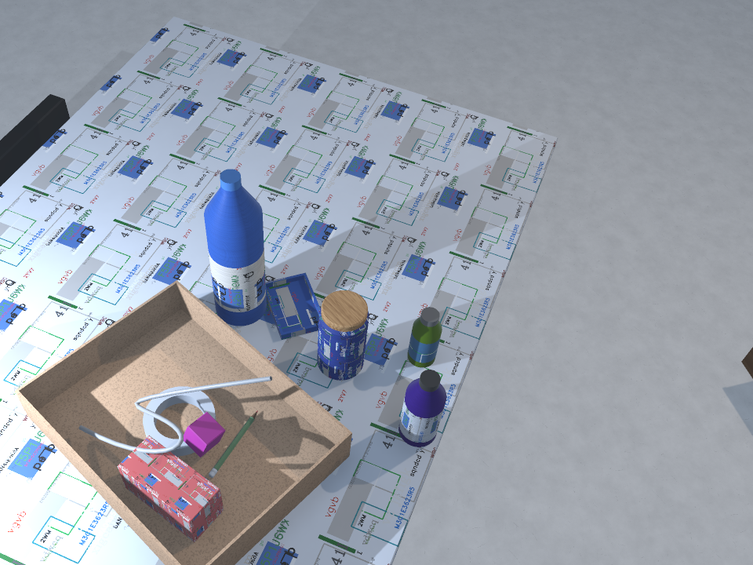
What's the camera depth reading for the pencil at (232, 446), in m?
1.24 m
From where the camera is, is the tray at (292, 305) the more distant one compared to the box at (172, 489)? Yes or no?
yes
How much greater is the camera distance to the spot at (445, 446) than to the spot at (164, 153), in m?
0.65 m
how far past the spot at (81, 348) is the spot at (449, 139), depth-wise
[m]
0.48 m
